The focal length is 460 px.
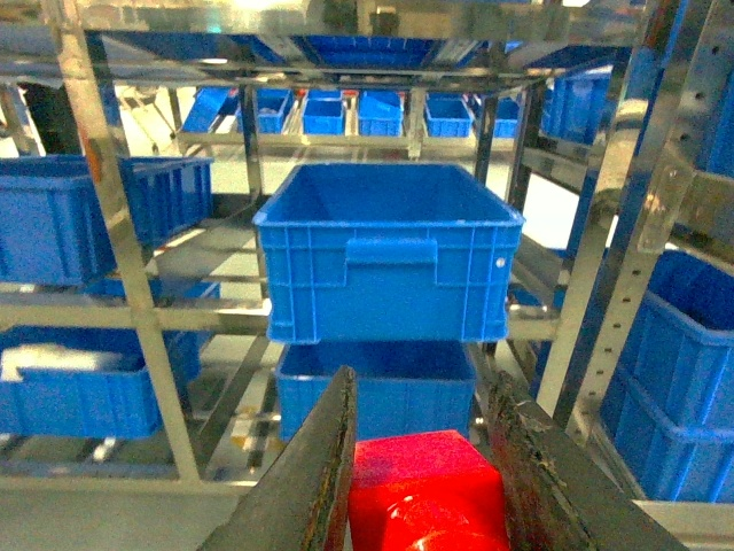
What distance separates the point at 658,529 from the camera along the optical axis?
62 mm

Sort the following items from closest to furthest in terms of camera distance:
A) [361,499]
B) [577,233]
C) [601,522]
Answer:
[601,522] < [361,499] < [577,233]

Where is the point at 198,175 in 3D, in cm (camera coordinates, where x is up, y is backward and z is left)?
(30.0, -123.5, 46.9)

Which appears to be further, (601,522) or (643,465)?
(643,465)

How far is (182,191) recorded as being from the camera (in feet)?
3.720

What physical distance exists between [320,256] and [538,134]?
873mm

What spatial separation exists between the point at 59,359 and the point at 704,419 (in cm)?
119.8

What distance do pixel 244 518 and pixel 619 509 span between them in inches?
2.04

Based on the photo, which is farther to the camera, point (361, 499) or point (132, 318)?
point (132, 318)

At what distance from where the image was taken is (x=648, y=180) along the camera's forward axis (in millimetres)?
628

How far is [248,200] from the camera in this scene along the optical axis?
1.344 m

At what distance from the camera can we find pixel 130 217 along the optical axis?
62.9 cm

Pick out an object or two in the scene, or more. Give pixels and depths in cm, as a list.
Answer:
- red block (421, 493): 8.3 cm

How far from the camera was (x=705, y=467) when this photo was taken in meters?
0.759

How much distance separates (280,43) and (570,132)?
0.806 m

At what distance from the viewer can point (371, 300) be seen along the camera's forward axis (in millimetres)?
570

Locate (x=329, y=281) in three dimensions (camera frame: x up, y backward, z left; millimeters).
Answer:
(6, -555, 53)

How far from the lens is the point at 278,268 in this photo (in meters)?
0.550
